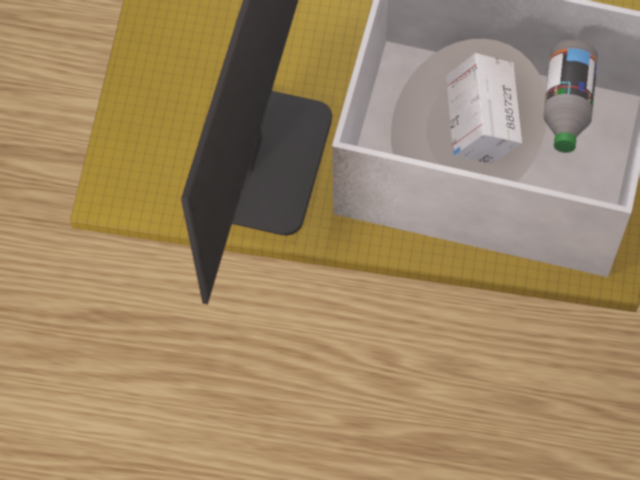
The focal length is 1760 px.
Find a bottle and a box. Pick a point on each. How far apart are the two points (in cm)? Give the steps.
Bottle: at (570, 92), depth ~ 238.2 cm
Box: at (483, 109), depth ~ 238.4 cm
Offset across the image ~ 12.0 cm
Depth offset = 238.4 - 238.2 = 0.2 cm
Distance = sqrt(offset across the image**2 + depth offset**2) = sqrt(12.0**2 + 0.2**2) = 12.0 cm
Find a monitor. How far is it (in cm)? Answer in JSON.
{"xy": [250, 147], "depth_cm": 242.1}
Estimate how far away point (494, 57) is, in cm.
249.5
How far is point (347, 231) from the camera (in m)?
2.523
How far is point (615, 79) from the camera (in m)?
2.572
